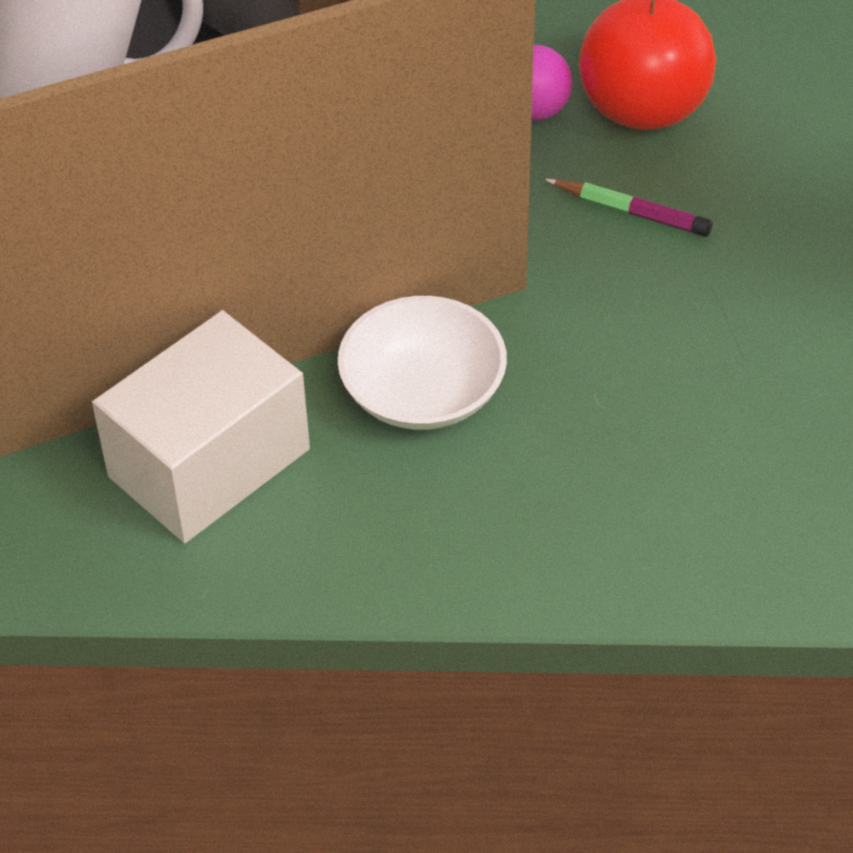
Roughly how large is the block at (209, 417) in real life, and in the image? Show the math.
True size ≈ 10.7 cm
Endpoints: (119, 486), (286, 360)
Apparent size = √((286 − 119)² + (486 − 360)²) = 209 px
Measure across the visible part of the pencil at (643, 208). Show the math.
True size ≈ 9.7 cm
Endpoints: (547, 179), (711, 229)
Apparent size = √((711 − 547)² + (229 − 179)²) = 171 px
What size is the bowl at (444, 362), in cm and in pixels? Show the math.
True size ≈ 8.5 cm
Endpoints: (338, 362), (506, 362)
Apparent size = 506 − 338 = 168 px
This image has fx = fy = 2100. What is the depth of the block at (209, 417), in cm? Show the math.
Distance from the camera = focal length × true size / apparent size = 2100 × 10.7 / 209 = 107.5 cm
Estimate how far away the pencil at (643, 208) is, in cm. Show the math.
Distance from the camera = focal length × true size / apparent size = 2100 × 9.7 / 171 = 119.1 cm
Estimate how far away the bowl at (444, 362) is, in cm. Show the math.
Distance from the camera = focal length × true size / apparent size = 2100 × 8.5 / 168 = 106.2 cm
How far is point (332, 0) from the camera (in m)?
1.28
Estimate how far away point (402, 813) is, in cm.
189.2
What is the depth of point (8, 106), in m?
0.90
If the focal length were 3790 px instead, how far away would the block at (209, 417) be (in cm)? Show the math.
Distance from the camera = focal length × true size / apparent size = 3790 × 10.7 / 209 = 194.0 cm
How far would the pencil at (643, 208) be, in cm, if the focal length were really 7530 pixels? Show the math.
Distance from the camera = focal length × true size / apparent size = 7530 × 9.7 / 171 = 427.1 cm
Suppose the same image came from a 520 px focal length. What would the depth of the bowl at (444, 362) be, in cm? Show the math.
Distance from the camera = focal length × true size / apparent size = 520 × 8.5 / 168 = 26.3 cm
